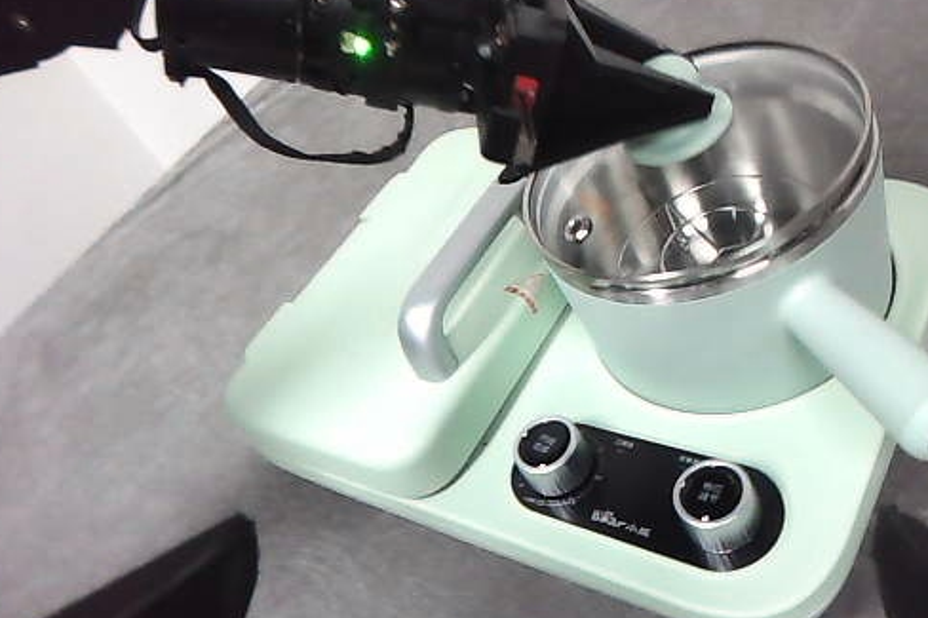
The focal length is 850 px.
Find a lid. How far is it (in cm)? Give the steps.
Pixel: (628, 231)
Endpoints: (578, 284), (855, 73)
Span in the image = sqrt((855 - 578)**2 + (284 - 73)**2) = 348 px
Actual span ~ 15.1 cm
Distance from the camera = focal length * actual span / span in the image = 850 * 15.1 / 348 = 36.9 cm
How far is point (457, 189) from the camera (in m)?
0.549
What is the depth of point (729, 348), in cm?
36.2
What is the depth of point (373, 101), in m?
0.330
